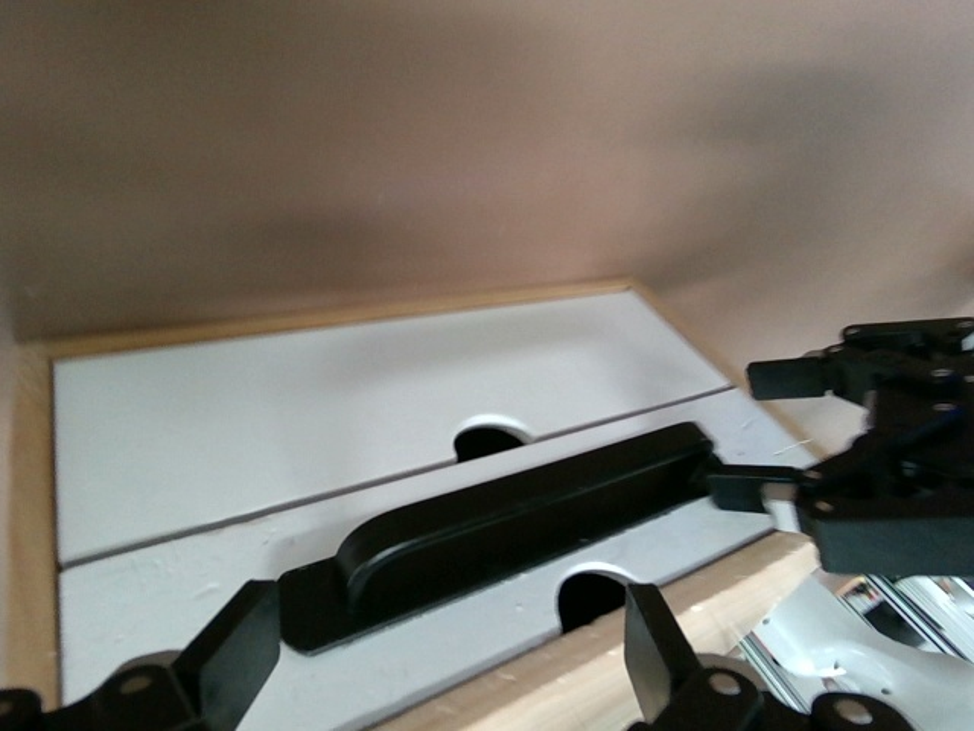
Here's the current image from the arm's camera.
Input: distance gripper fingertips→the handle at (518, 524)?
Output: Around 2.1 inches, I'd say.
